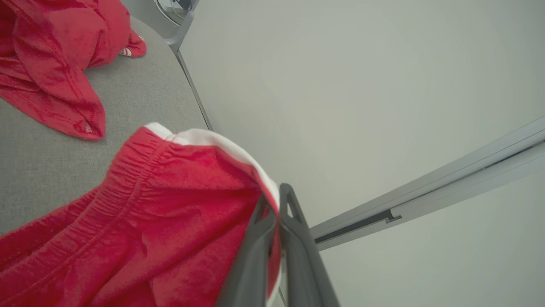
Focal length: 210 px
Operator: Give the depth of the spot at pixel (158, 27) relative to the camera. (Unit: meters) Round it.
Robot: 1.06 m
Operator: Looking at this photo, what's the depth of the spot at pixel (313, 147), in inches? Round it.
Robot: 22 in
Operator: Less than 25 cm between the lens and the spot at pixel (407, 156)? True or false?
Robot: false
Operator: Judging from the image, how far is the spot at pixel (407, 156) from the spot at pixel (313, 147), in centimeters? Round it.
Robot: 21 cm
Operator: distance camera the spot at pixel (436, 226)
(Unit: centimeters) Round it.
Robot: 40 cm
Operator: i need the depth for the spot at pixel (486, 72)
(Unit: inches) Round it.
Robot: 13 in
